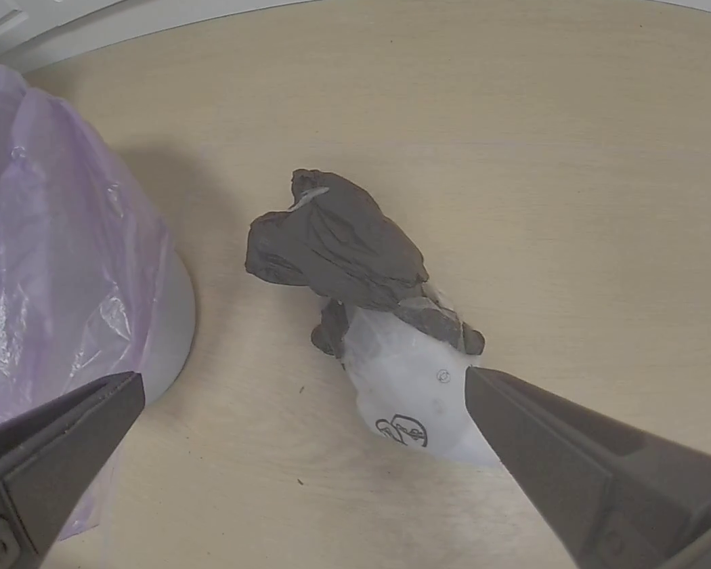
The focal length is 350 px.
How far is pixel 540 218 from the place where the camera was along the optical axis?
28.5 centimetres

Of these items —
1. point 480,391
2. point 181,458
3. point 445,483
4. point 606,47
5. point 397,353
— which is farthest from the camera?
point 606,47

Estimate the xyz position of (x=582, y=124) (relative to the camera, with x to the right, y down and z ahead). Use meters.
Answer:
(0.230, -0.142, 0.296)

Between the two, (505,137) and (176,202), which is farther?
(176,202)

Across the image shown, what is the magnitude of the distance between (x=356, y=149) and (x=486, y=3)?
10.98 inches

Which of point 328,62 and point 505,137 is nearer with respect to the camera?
point 505,137

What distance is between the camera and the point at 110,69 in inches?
17.42

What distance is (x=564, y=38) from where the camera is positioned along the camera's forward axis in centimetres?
32.1

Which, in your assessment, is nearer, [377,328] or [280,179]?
[377,328]

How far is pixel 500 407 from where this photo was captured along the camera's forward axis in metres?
0.09

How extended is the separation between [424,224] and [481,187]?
0.06 meters

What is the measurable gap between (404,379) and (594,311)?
0.17 m

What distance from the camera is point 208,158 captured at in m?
0.35

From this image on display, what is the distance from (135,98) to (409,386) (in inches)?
20.62

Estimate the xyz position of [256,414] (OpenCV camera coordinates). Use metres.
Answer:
(-0.077, 0.110, 0.283)

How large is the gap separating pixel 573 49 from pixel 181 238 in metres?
0.49

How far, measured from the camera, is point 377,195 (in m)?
0.31

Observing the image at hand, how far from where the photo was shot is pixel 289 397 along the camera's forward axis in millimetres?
283

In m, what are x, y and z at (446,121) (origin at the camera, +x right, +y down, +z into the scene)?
(0.094, -0.154, 0.319)

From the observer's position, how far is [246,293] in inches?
12.12

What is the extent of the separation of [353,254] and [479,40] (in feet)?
1.06

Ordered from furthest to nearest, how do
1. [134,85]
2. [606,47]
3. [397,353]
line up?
[134,85] > [606,47] > [397,353]

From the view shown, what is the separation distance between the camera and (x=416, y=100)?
0.33 m
